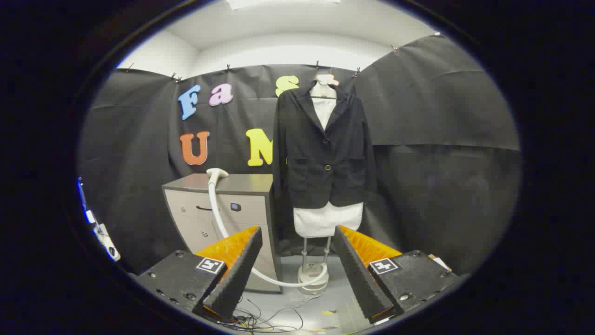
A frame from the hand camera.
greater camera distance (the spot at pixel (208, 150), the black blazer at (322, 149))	the spot at pixel (208, 150)
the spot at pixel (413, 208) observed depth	65.9cm
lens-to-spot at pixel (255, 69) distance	94.0cm
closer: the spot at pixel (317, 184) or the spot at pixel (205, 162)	the spot at pixel (317, 184)
